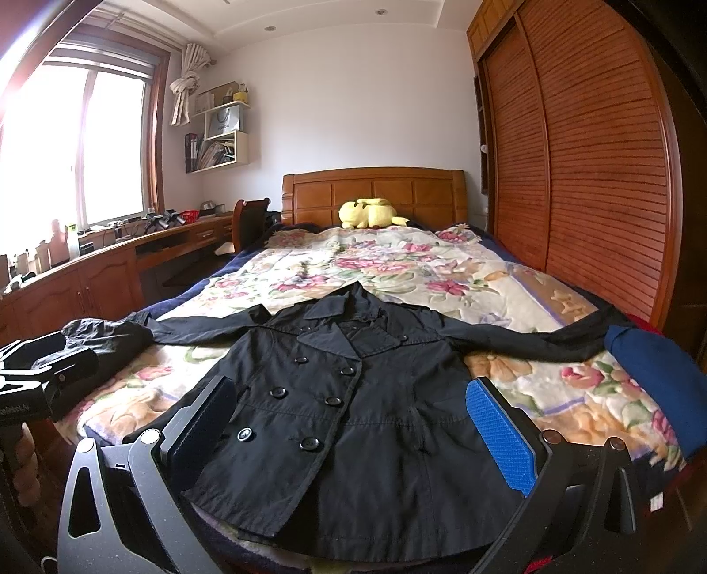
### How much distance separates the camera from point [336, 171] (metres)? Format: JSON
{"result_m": 1.972}

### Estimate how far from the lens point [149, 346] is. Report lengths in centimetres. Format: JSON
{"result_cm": 56.2}

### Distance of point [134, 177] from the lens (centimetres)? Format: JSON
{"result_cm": 140.5}

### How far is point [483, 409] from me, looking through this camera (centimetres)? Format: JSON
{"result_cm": 10.1}

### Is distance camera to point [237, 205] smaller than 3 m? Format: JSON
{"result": true}

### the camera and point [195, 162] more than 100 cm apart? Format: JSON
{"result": true}

